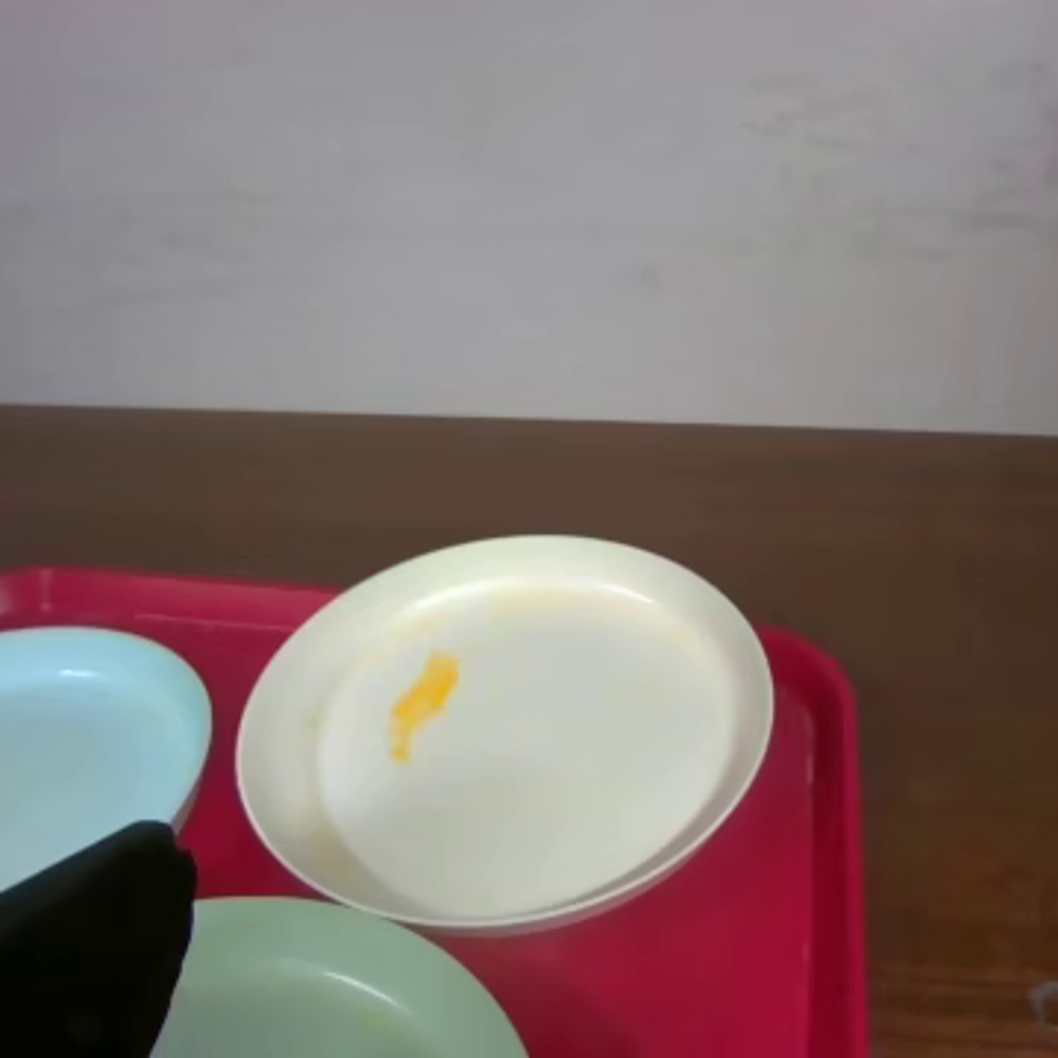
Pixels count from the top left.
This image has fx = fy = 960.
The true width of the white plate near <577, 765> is 187 millimeters.
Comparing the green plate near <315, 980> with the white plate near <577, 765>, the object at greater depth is the white plate.
